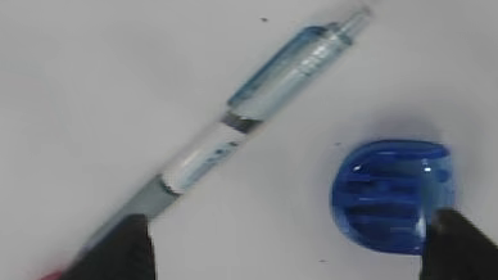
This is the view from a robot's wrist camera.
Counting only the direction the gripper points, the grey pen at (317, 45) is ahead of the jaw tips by 0.109 m.
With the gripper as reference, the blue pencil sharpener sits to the right.
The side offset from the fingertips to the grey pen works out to 0.014 m right.
